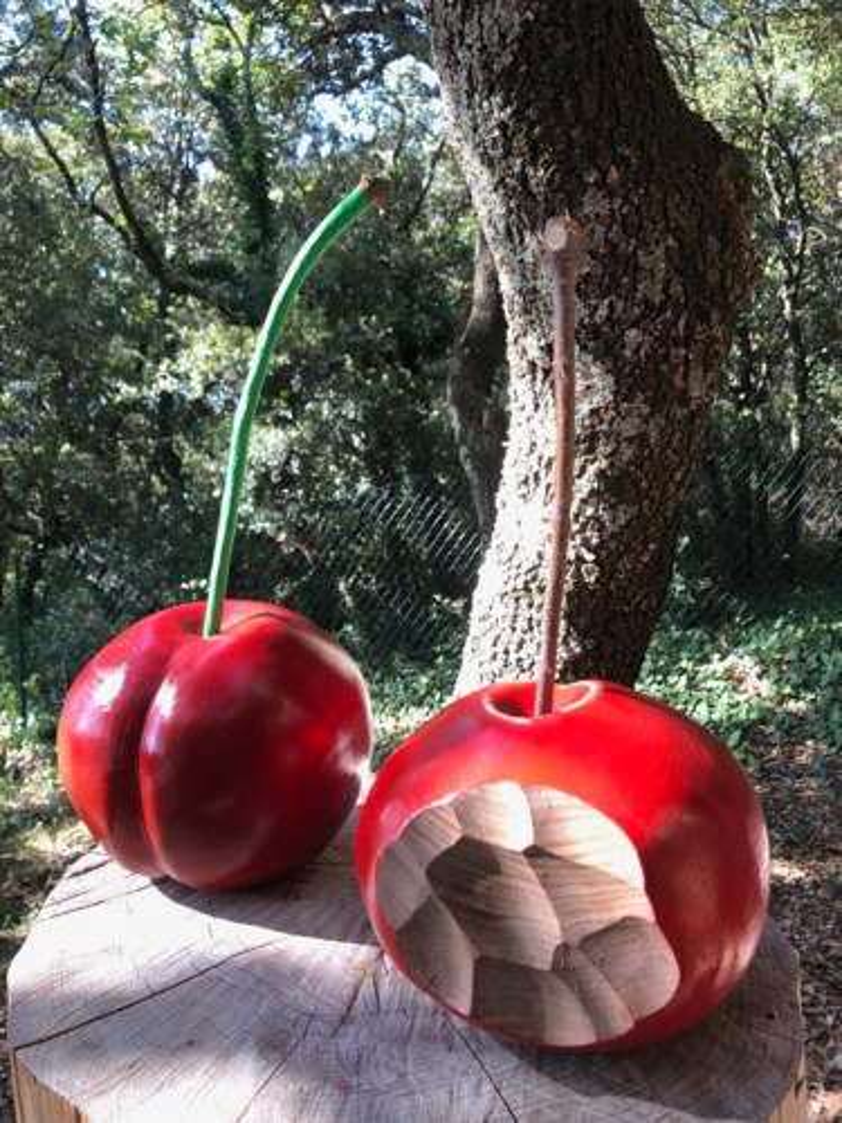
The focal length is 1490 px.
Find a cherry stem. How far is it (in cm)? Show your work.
Pixel: (562, 468)
Endpoints: (548, 710), (566, 216)
Apparent size = sqrt((566 - 548)^2 + (710 - 216)^2) = 494 px
True size: about 29.7 cm
Distance from the camera = focal length * true size / apparent size = 1490 * 29.7 / 494 = 89.6 cm
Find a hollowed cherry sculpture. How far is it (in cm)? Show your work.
Pixel: (566, 838)
Endpoints: (546, 232), (580, 1047)
Apparent size = sqrt((580 - 546)^2 + (1047 - 232)^2) = 816 px
True size: about 49.6 cm
Distance from the camera = focal length * true size / apparent size = 1490 * 49.6 / 816 = 90.6 cm
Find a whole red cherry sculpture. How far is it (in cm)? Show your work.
Pixel: (221, 704)
Endpoints: (187, 879), (362, 185)
Apparent size = sqrt((362 - 187)^2 + (879 - 185)^2) = 716 px
True size: about 51.6 cm
Distance from the camera = focal length * true size / apparent size = 1490 * 51.6 / 716 = 107.4 cm
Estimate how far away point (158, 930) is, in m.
1.12
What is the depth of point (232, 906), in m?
1.15
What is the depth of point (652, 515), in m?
1.37
